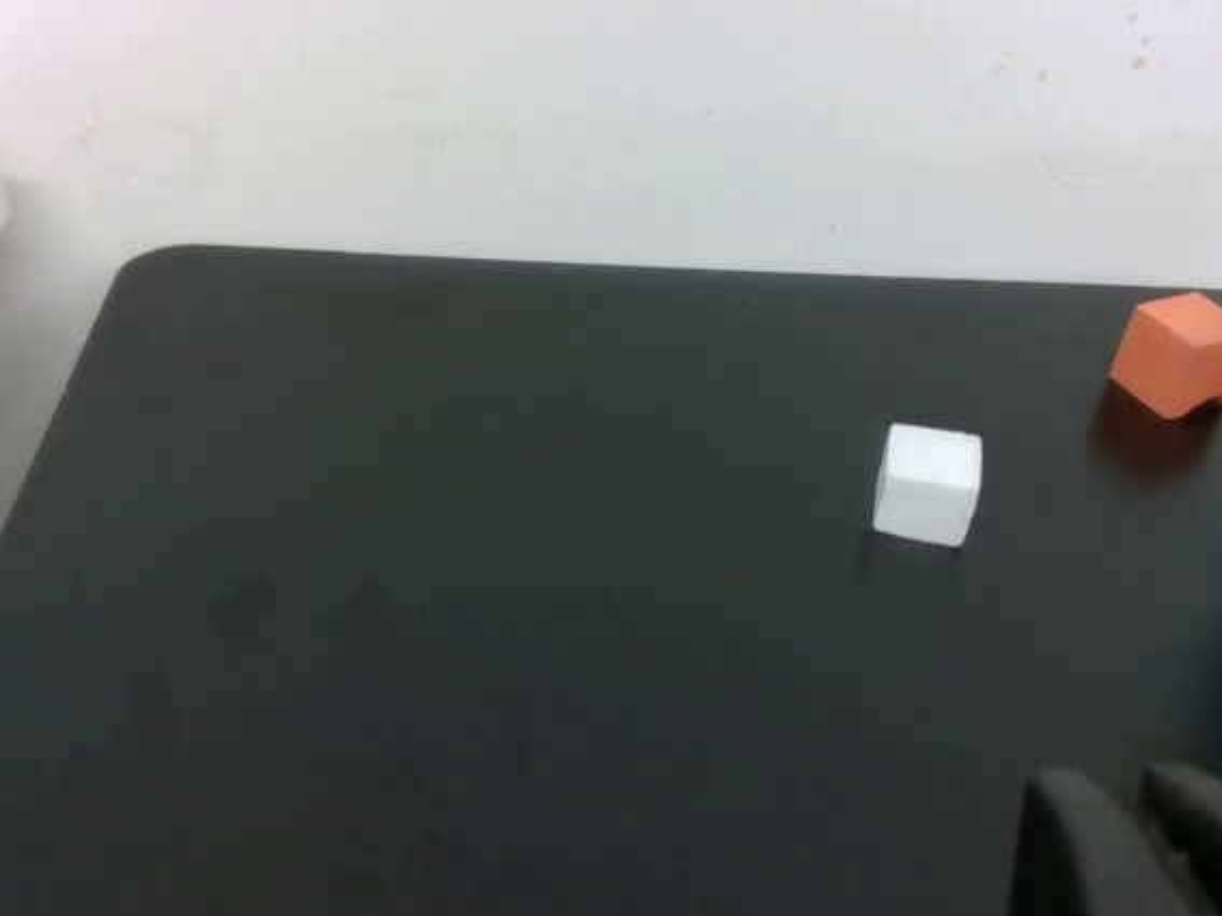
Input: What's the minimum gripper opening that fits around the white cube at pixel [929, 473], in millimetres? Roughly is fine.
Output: about 34mm
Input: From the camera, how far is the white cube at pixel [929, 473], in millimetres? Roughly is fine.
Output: about 464mm
